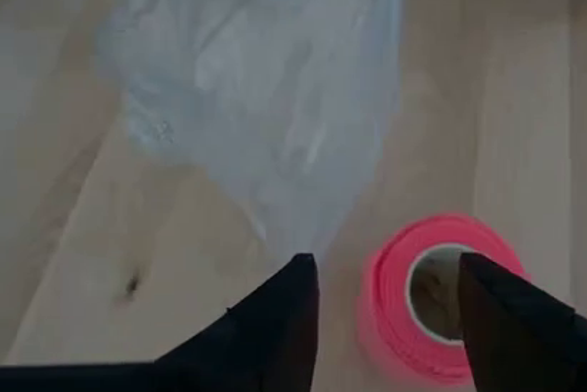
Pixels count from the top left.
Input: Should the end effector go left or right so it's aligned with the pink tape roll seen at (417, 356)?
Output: Right.
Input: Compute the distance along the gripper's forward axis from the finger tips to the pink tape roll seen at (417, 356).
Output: 0.008m.
